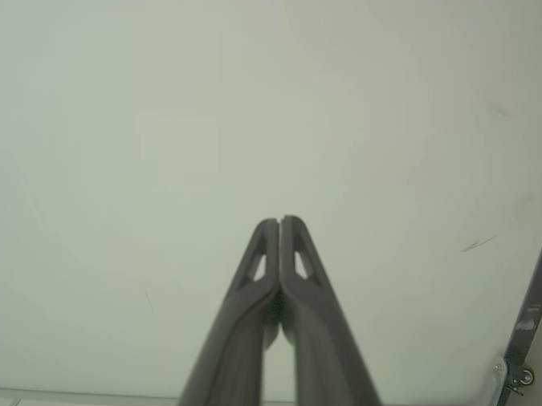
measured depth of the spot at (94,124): 70.5 cm
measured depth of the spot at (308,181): 73.6 cm
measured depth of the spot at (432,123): 69.2 cm
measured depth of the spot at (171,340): 90.1 cm
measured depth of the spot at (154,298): 85.5 cm
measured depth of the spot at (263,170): 73.0 cm
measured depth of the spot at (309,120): 69.4 cm
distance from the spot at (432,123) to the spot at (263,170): 29.7 cm
